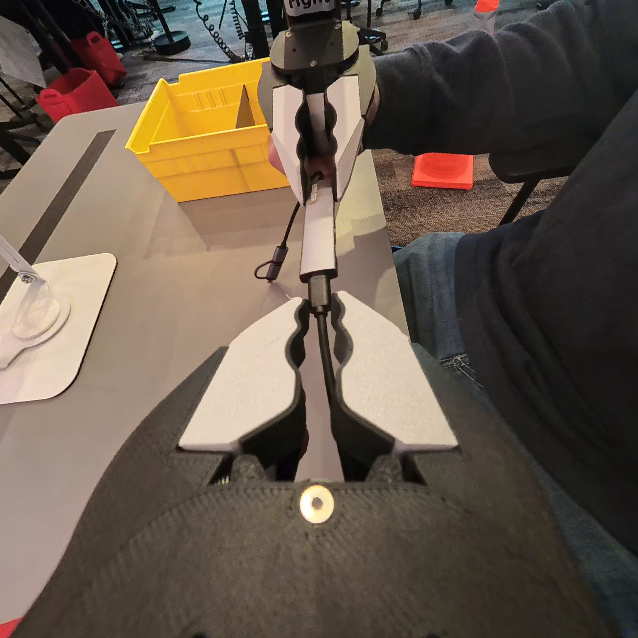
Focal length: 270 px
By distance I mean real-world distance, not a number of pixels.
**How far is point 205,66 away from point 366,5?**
5.7 feet.

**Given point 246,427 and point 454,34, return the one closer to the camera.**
Point 246,427.

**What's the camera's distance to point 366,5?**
8.9 feet.

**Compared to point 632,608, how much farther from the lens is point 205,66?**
7.6 feet.

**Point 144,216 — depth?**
1.5 feet.

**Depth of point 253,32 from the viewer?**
4.5 feet.

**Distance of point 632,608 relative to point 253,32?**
7.0 feet.

